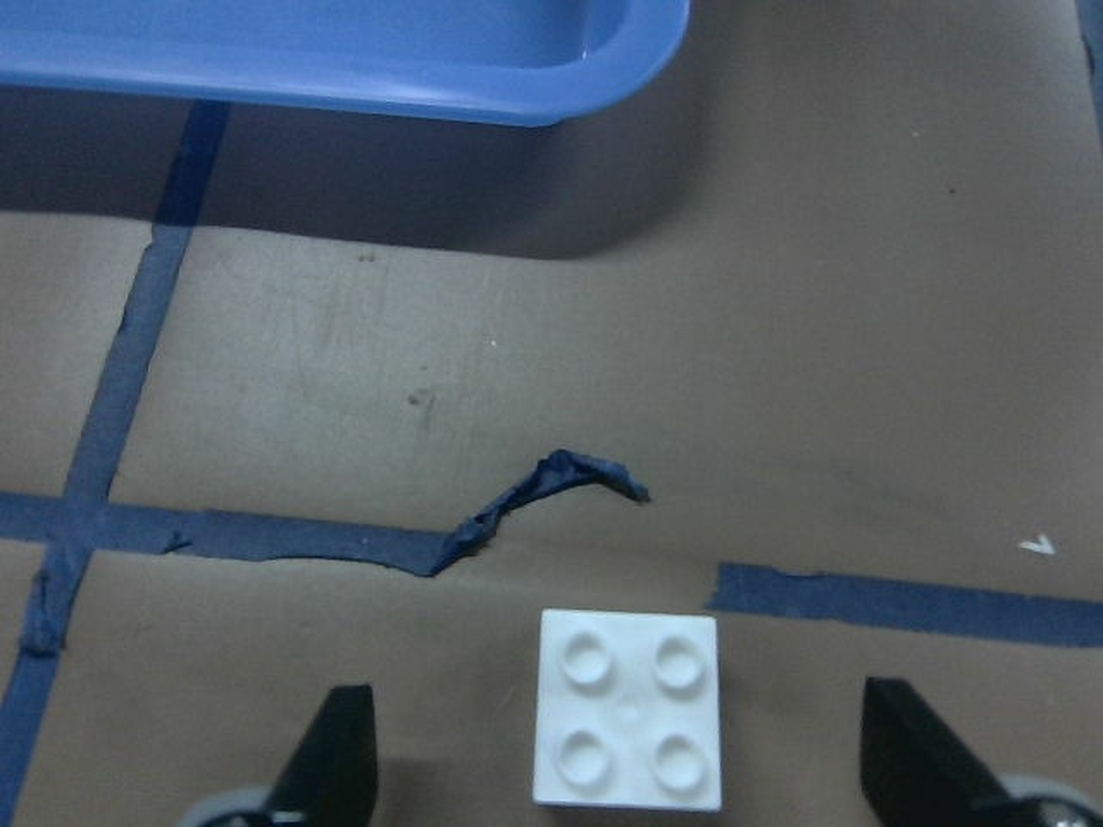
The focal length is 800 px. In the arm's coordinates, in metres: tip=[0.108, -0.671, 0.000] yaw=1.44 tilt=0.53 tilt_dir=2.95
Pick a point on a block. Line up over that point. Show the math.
Block: at (628, 707)
Going straight down, the gripper lands at: (614, 702)
Offset right in the picture ≈ 0.000 m
Offset up in the picture ≈ -0.003 m
Picture right, in the arm's axes = (cos(yaw), sin(yaw)) = (cos(1.44), sin(1.44)) = (0.130, 0.991)
Picture up, in the arm's axes = (-sin(yaw), cos(yaw)) = (-0.991, 0.130)
Move = offset right * picture right + offset up * picture up = 0.000 * (0.130, 0.991) + (-0.003) * (-0.991, 0.130) = (0.003, 0.000) m
New position = tip + move = (0.108, -0.671) + (0.003, 0.000) = (0.111, -0.671) m
Distance to move = sqrt(0.003^2 + 0.000^2) = 0.003 m
Lined up before moving (within 0.02 m)? 0.003 < 0.02, so yes
